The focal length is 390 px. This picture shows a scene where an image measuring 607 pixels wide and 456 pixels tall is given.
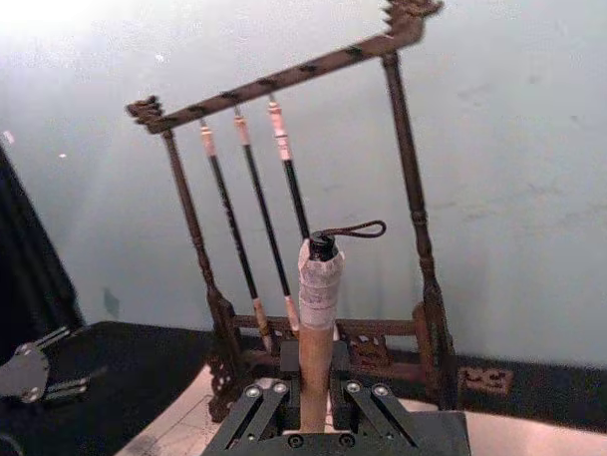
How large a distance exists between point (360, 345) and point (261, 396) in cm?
27.0

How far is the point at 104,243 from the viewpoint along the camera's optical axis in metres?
0.797

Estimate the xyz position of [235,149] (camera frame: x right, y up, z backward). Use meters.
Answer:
(-0.093, 0.108, -0.536)

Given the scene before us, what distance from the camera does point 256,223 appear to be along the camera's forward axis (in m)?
0.564

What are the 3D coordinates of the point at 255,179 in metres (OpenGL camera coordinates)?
(-0.045, 0.046, -0.370)

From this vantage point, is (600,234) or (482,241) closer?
(600,234)

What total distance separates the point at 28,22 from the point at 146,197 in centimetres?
37.0

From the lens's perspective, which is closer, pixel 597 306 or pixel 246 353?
pixel 597 306

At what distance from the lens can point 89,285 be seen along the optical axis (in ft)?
2.922

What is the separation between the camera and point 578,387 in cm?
37.0

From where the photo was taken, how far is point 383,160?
1.427 feet

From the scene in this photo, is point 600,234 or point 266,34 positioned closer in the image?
point 600,234

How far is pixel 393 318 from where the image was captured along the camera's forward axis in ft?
1.636

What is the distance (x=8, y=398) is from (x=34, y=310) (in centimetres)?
61.1

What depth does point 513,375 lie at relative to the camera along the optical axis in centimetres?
40.5

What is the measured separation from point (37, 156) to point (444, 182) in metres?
0.820

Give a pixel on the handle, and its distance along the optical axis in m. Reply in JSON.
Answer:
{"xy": [316, 357], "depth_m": 0.140}

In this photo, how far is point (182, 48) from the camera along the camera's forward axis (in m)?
0.522
